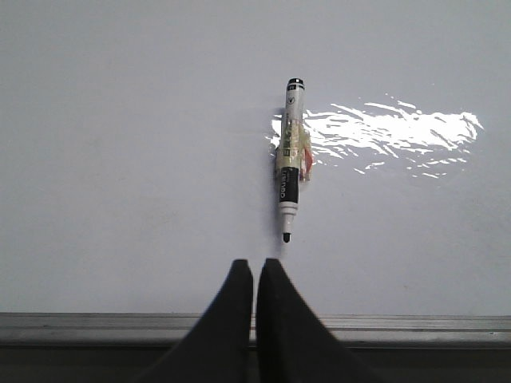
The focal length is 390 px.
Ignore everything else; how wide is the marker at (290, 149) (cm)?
Probably around 1.7 cm.
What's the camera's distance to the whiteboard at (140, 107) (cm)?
Estimated at 34.6 cm.
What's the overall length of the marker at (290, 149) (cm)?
13.3 cm end to end.
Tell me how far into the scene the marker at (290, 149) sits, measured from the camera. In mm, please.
307 mm from the camera.
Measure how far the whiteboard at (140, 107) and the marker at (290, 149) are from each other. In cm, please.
I get 13.9 cm.
